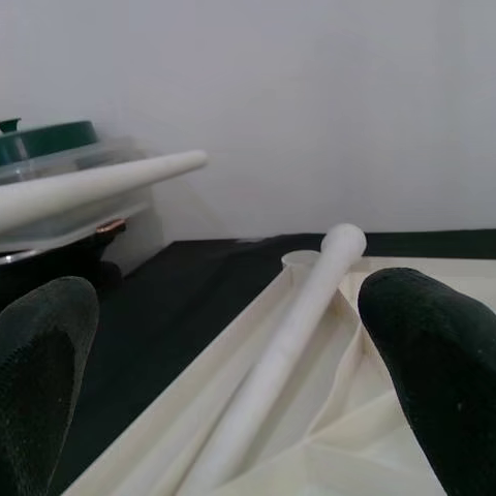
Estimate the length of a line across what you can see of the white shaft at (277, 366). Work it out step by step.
Physical span ~ 2.5 cm
Endpoints: (261, 357), (289, 374)
Apparent span = sqrt((289 - 261)**2 + (374 - 357)**2) = 33 px
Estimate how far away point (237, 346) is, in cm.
40.2
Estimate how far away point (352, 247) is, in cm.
43.0
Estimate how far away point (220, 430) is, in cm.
28.0
